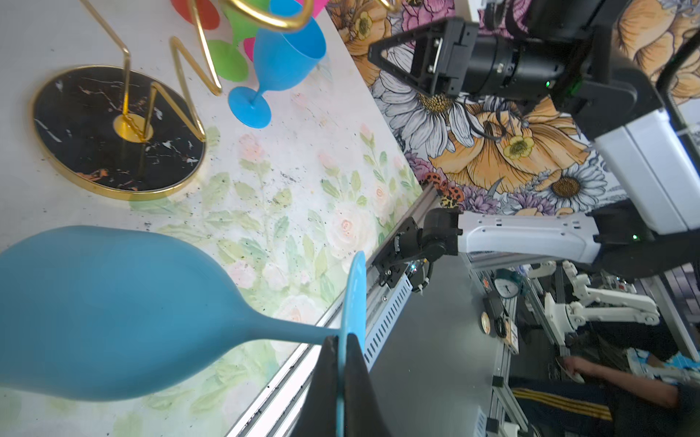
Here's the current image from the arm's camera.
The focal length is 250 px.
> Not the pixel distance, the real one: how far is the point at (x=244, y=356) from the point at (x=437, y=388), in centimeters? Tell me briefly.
Looks like 43.7 cm.
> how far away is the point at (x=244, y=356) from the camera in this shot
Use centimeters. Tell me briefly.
31.4 cm.
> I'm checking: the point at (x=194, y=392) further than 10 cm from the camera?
yes
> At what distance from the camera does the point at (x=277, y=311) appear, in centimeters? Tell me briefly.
Estimated at 35.7 cm.
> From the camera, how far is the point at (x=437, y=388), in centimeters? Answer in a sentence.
I'd estimate 55.1 cm.
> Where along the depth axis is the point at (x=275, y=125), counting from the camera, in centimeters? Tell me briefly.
44.7 cm or so.
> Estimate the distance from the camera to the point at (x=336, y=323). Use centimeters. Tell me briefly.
About 42.3 cm.
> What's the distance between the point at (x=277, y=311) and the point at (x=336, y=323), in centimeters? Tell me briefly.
Around 11.2 cm.
